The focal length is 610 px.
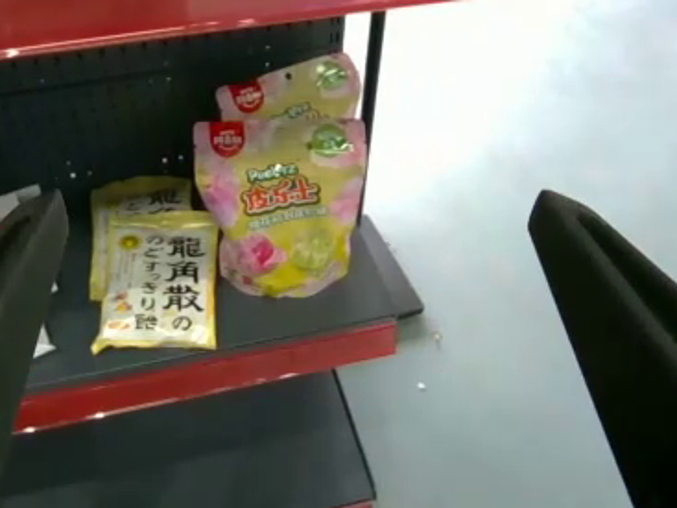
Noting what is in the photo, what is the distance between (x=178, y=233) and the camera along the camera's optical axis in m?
0.730

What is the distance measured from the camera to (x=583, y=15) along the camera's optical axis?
2209 millimetres

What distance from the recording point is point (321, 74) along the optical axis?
2.243ft

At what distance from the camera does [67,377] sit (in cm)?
61.0

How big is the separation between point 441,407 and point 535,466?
0.616 ft

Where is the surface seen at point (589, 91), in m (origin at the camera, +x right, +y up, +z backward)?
(0.746, 0.492, -1.947)

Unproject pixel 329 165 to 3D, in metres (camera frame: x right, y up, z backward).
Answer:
(-0.010, 0.089, -0.614)

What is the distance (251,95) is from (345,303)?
25.7 cm

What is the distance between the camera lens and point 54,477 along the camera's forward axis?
939 millimetres

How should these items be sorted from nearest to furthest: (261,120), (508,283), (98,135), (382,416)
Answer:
(261,120) < (98,135) < (382,416) < (508,283)

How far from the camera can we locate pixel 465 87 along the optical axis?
190.8cm

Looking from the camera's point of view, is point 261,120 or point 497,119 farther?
point 497,119

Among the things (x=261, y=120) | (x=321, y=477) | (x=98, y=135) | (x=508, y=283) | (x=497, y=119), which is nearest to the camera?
(x=261, y=120)

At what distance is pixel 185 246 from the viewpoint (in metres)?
0.716

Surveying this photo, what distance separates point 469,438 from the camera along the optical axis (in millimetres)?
1210

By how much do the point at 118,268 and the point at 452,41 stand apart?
166.8cm

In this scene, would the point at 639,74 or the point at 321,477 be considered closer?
the point at 321,477

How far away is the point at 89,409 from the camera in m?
0.625

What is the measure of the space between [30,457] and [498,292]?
3.348 ft

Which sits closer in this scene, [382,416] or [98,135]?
[98,135]

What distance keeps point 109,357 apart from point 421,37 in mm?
1726

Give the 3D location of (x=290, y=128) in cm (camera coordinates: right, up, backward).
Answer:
(-4.8, 12.7, -61.3)

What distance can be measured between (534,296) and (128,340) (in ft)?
3.430
